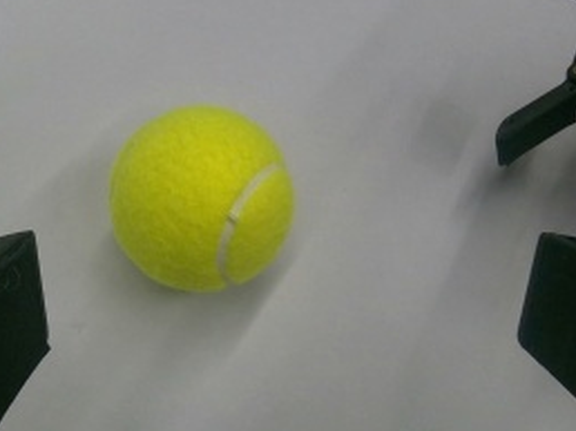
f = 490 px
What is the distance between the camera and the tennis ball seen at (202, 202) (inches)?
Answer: 5.7 in
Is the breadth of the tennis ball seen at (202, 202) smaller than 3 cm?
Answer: no
